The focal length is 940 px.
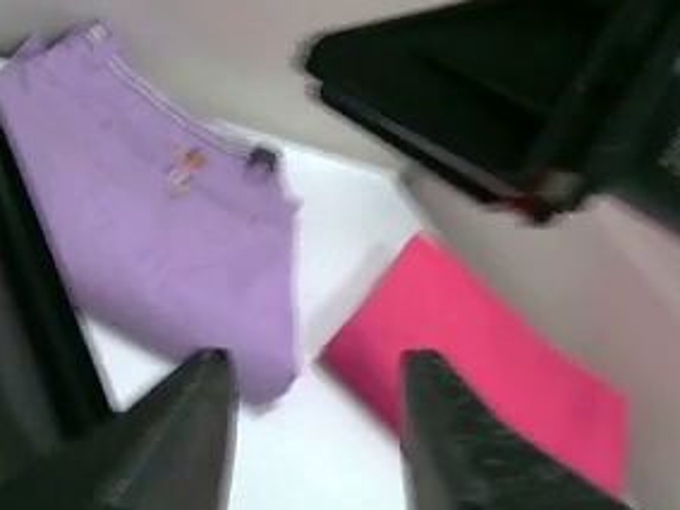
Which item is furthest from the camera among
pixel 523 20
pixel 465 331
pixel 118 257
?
pixel 465 331

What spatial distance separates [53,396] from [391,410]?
1.160ft

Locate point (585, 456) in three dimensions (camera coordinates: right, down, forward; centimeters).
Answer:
(20.1, 16.4, 76.1)

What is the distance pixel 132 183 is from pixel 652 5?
1.542 ft

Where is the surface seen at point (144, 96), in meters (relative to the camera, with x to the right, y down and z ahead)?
(-0.157, -0.127, 0.759)

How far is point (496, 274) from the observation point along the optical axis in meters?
1.007

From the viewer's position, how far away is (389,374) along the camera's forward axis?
26.50 inches

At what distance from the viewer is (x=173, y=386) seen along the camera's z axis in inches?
4.88

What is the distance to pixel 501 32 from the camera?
26.5 cm

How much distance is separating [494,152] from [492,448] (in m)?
0.171

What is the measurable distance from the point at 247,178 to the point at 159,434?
0.669m

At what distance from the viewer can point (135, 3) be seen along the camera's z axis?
0.760 metres

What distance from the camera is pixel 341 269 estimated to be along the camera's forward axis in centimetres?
81.4

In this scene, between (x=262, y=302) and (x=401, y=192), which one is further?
(x=401, y=192)

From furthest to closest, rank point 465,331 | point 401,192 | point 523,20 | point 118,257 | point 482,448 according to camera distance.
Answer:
point 401,192
point 465,331
point 118,257
point 523,20
point 482,448

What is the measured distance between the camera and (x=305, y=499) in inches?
22.26

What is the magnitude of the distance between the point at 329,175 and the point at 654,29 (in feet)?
2.280

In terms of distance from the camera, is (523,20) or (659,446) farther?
(659,446)

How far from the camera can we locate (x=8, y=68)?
676 millimetres

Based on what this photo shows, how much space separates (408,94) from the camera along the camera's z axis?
0.874ft

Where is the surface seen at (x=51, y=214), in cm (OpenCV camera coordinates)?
(-17.4, -2.4, 56.7)

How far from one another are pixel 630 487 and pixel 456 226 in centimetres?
33.7

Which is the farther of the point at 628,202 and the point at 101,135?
the point at 101,135
